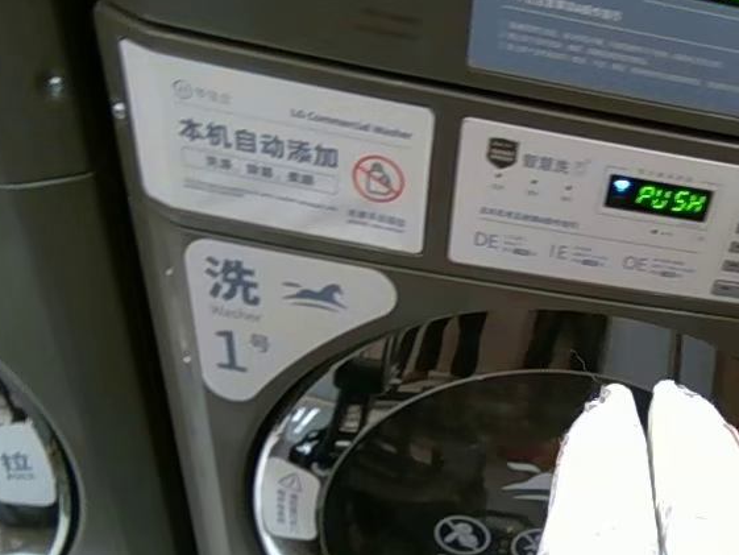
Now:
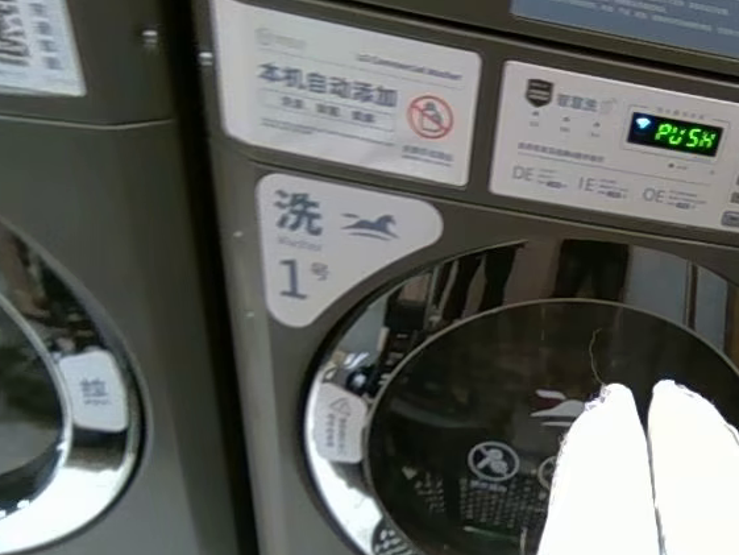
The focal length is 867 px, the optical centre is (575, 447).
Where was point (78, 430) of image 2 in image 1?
[1, 505]
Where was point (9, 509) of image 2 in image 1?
out of view
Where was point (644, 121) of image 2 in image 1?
[623, 184]
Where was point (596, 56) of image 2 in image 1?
[566, 112]
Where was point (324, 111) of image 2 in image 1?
[256, 172]
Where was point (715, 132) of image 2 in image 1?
[705, 195]
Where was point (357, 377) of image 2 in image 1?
[306, 452]
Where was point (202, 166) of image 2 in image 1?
[125, 229]
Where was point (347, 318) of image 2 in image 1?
[293, 391]
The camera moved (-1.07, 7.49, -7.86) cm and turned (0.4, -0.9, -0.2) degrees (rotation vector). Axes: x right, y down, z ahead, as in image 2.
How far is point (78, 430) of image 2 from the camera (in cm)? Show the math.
Same point in image 1: (1, 505)
Lens distortion: small
Without the rotation = (1, 505) rotated by (-0.4, 0.9, 0.2) degrees = (20, 509)
Shift in y = 509 − 430 = 79 px
Pixels from centre = 509 − 447 = 62 px
Depth = (focal length × move down − pixels from centre × move ahead) ÷ shift = (867 × 7.49 − 62 × (-7.86)) ÷ 79 = (6493.83 − (-487.32)) ÷ 79 = 6981.15 ÷ 79 = 88.4 cm
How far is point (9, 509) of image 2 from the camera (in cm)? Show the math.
Same point in image 1: out of view, so can't triangulate
Estimated depth ≈ 95.4 cm
